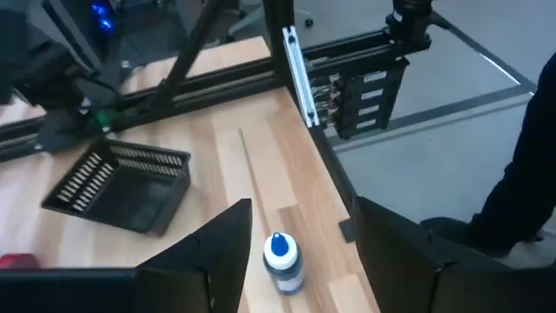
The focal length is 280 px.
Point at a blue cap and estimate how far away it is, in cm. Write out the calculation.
Position in the image: (279, 244)
Endpoints: (280, 233), (280, 256)
Span in the image = 256 − 233 = 23 px
Real span ≈ 1.9 cm
Depth = focal length × real span / span in the image = 280 × 1.9 / 23 = 23.1 cm
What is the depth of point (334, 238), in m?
0.337
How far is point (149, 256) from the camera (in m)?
0.342
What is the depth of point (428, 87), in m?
1.626
